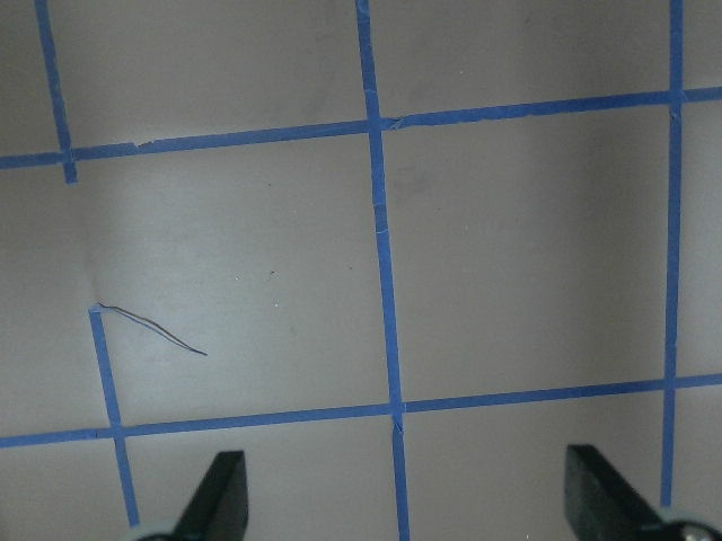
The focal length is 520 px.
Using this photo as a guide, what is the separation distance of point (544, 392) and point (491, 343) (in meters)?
0.066

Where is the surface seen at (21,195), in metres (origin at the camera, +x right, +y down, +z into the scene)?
(-0.277, -0.061, 0.424)

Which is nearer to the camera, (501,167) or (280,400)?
(501,167)

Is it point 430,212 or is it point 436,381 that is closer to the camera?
point 430,212

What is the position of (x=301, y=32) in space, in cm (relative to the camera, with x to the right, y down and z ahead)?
(-4.7, -18.3, 40.2)

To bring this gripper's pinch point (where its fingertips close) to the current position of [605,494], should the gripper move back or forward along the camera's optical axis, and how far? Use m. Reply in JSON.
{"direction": "back", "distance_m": 0.040}

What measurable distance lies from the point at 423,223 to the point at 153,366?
261 millimetres

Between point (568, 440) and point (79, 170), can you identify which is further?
point (568, 440)

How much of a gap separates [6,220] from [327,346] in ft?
0.931

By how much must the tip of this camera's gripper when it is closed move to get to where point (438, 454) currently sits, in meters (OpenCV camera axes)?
(0.055, 0.107, 0.309)

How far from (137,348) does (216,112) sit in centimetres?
21.0

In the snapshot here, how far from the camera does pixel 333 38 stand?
1.322 feet

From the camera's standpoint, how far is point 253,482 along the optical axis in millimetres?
474

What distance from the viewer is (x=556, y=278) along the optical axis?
43.9cm

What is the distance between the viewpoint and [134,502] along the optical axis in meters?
0.478

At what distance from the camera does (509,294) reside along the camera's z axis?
0.442 metres

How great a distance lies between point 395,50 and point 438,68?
0.118ft

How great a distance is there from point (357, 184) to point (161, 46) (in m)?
0.183

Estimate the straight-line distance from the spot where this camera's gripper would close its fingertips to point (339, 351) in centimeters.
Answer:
29.3

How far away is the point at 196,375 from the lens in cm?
45.4

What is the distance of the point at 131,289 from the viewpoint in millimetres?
440

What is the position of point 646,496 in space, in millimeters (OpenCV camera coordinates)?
(259, 207, 478)

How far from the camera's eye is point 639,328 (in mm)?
447

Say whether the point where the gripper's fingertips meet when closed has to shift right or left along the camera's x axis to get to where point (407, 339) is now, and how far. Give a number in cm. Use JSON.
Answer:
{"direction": "right", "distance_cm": 2.6}

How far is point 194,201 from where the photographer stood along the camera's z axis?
0.426 m
